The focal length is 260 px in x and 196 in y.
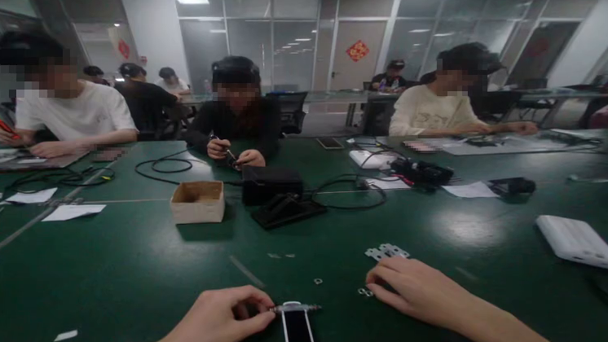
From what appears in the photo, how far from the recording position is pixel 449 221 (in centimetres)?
58.6

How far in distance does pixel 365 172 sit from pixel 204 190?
0.482m

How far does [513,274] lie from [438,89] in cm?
123.6

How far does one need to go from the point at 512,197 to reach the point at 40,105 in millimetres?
1755

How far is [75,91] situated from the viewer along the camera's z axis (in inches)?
39.09

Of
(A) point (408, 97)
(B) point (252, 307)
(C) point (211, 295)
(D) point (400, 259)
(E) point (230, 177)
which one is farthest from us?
(A) point (408, 97)

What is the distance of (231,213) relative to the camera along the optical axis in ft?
1.794

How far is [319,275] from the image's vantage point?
1.243 ft

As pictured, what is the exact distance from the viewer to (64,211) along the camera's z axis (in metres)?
0.512

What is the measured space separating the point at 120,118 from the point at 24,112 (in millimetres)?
396

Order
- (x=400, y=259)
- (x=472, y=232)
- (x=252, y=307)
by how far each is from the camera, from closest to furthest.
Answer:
(x=252, y=307) → (x=400, y=259) → (x=472, y=232)

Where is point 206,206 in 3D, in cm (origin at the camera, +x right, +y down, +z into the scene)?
(-19.5, 9.4, 48.6)

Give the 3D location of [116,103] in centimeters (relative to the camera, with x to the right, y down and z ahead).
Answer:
(-83.0, -39.8, 108.5)

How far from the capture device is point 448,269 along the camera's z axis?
16.71 inches

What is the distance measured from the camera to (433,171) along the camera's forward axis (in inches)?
31.68

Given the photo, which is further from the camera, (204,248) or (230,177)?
(230,177)

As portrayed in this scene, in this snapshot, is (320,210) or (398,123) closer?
(320,210)

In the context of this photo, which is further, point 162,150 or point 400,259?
point 162,150

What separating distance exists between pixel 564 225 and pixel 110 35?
23.732 ft

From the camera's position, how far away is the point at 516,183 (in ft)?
2.372

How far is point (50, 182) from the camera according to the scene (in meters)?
0.621

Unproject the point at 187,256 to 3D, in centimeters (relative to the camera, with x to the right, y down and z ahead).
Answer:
(-19.9, 19.4, 40.3)

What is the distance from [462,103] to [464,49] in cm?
35.6
